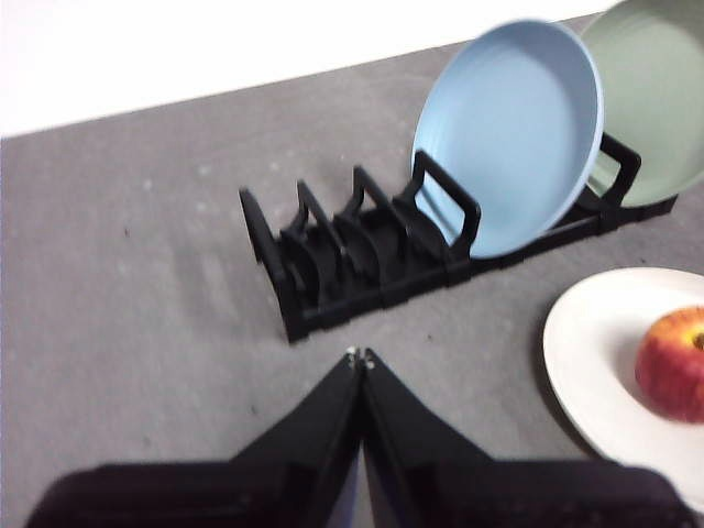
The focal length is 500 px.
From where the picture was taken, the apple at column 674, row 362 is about 30.9 cm away.
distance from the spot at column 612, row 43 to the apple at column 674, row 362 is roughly 33.3 cm
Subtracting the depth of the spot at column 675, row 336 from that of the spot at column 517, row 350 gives 7.3 cm.
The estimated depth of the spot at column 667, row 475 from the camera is 30.3 cm.
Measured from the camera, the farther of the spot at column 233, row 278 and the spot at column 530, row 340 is the spot at column 233, row 278.
